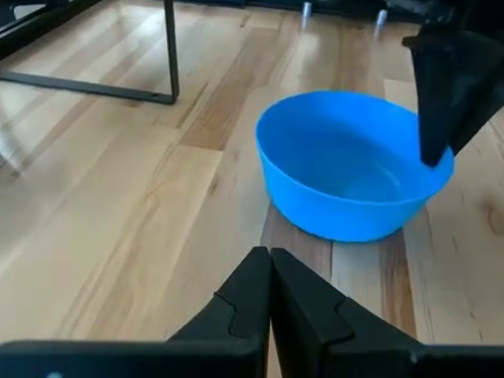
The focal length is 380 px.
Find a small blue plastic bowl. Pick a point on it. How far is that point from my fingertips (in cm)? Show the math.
Where the fingertips would meet: pixel (275, 270), depth ~ 11.0 cm
Small blue plastic bowl: pixel (351, 183), depth ~ 26.6 cm
Ahead = object depth - fingertip depth = 26.6 - 11.0 = 15.6 cm
Right of the fingertips ~ 6.9 cm
Down from the fingertips ~ -3.4 cm
Distance = sqrt(ahead**2 + right**2 + down**2) = sqrt(15.6**2 + 6.9**2 + (-3.4)**2) = 17.4 cm
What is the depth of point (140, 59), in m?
0.417
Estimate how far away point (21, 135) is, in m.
0.303
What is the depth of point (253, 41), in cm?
47.0
